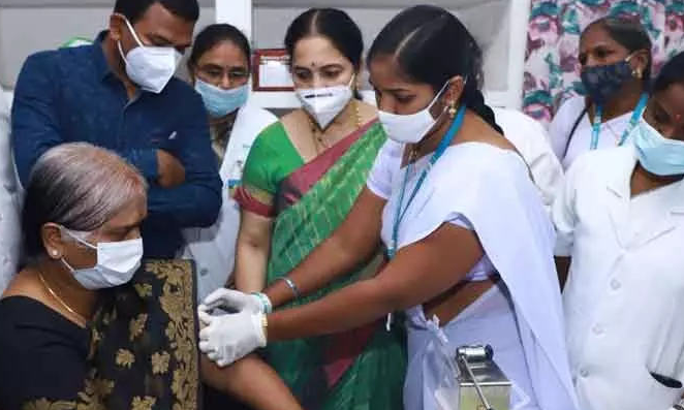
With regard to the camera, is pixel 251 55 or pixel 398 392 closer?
pixel 398 392

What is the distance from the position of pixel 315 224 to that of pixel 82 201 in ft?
2.34

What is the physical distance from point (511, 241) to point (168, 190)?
0.90 metres

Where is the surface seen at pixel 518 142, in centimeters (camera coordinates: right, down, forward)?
(54, -19, 211)

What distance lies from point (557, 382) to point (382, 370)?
58cm

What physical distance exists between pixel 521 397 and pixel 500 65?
5.55ft

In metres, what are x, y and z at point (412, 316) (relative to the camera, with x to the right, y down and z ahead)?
(0.15, 0.24, 1.45)

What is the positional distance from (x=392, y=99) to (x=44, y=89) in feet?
3.06

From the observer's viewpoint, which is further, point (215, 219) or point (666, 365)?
point (215, 219)

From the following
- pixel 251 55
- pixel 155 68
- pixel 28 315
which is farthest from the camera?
pixel 251 55

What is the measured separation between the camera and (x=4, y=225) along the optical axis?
1.64m

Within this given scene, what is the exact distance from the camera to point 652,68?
250cm

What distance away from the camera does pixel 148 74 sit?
67.7 inches

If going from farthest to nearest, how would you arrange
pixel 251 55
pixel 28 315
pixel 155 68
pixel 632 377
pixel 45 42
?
pixel 45 42 → pixel 251 55 → pixel 155 68 → pixel 632 377 → pixel 28 315

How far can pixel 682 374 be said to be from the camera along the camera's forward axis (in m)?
1.35

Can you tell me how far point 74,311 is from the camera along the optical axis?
119cm

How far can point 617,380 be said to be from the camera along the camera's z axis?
135cm

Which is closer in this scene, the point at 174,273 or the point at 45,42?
the point at 174,273

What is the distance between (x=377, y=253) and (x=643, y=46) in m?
1.20

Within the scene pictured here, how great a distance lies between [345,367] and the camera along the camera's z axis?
1.78 meters

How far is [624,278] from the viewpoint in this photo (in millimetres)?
1335

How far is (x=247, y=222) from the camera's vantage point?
74.4 inches

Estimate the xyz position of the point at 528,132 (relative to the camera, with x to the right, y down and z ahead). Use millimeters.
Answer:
(580, -225, 2130)
